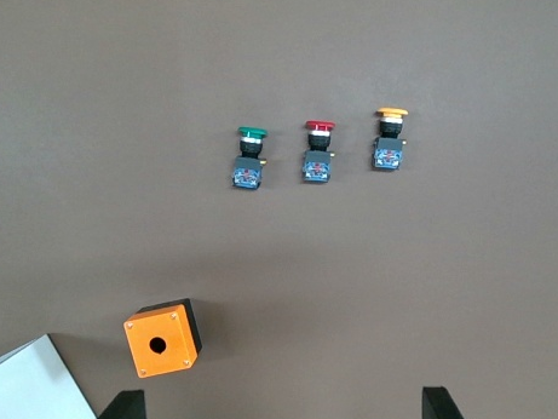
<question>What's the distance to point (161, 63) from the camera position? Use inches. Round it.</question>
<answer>25 in</answer>
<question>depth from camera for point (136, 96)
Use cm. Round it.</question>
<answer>64 cm</answer>
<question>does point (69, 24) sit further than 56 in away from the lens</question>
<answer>no</answer>
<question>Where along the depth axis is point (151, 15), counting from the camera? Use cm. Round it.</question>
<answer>63 cm</answer>
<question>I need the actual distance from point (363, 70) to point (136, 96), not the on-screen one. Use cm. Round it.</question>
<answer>30 cm</answer>
